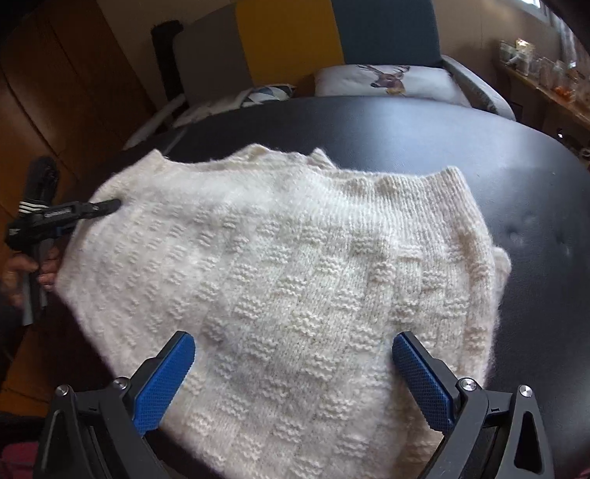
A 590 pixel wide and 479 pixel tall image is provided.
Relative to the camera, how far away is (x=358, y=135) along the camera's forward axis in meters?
0.312

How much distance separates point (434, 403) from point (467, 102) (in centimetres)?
83.4

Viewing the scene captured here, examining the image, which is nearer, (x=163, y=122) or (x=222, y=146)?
(x=222, y=146)

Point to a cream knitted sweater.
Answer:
[293,242]

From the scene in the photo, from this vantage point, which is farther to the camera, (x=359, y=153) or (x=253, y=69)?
(x=253, y=69)

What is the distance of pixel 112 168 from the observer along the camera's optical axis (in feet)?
1.832

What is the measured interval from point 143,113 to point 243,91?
966 mm

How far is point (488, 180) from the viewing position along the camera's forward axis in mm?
222

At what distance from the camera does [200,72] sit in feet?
2.768

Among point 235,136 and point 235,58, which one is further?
point 235,58

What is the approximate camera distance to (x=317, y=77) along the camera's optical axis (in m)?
0.719

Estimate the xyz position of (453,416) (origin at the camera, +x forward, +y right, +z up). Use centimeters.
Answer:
(4.9, 5.3, -5.7)

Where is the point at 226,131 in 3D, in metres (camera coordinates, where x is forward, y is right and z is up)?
(0.414, -0.130, 0.209)

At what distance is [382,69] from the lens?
60.8 cm

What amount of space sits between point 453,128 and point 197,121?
545 mm

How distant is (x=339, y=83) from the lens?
2.084 ft

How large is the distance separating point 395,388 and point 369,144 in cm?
28.8

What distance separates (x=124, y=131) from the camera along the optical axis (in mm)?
1105
